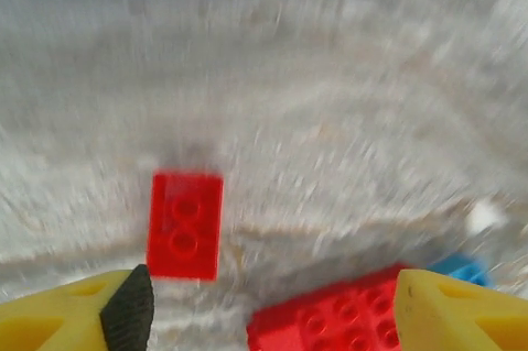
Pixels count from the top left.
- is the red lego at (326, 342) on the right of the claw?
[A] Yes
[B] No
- A
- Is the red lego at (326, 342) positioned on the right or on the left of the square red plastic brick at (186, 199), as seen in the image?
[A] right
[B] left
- A
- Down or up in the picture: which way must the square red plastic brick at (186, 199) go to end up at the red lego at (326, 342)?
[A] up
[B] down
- B
